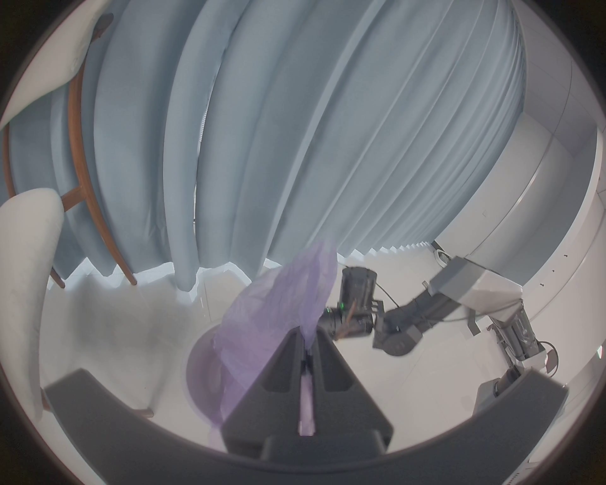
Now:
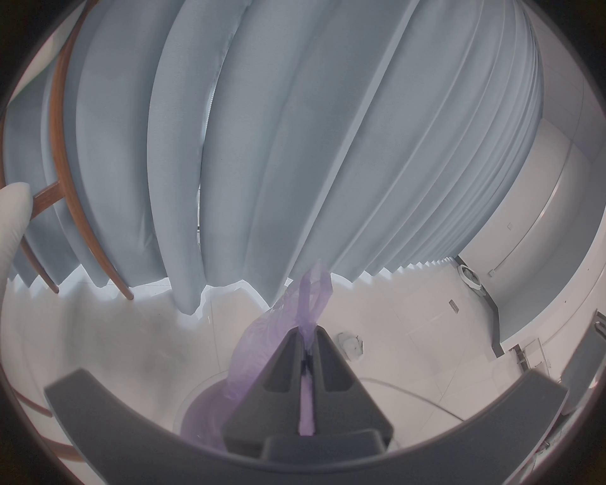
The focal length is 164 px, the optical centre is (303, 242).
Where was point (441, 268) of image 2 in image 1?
[418, 252]
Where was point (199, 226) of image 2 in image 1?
[195, 219]
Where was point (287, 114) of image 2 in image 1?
[259, 129]
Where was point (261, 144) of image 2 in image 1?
[240, 154]
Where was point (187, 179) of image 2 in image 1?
[188, 183]
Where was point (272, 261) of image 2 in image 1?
[253, 244]
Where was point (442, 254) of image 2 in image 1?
[416, 239]
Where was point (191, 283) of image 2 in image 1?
[190, 264]
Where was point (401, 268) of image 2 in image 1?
[372, 250]
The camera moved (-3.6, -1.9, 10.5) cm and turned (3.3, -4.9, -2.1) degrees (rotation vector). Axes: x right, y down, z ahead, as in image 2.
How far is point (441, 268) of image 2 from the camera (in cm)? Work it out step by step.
Same point in image 1: (418, 252)
Lens distortion: too large to triangulate
Estimated depth ≈ 134.4 cm
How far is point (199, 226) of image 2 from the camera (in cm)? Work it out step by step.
Same point in image 1: (195, 219)
Lens distortion: too large to triangulate
Estimated depth ≈ 28.8 cm
